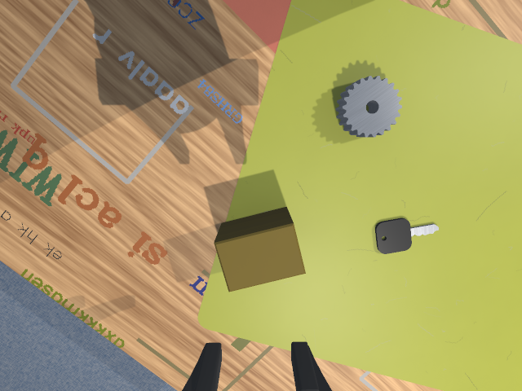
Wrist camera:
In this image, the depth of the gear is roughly 212mm.
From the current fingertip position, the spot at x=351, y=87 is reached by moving 67mm to the right, 128mm up and 101mm forward.
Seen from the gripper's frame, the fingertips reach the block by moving 2mm to the right, 21mm up and 70mm forward.
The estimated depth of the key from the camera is 247mm.
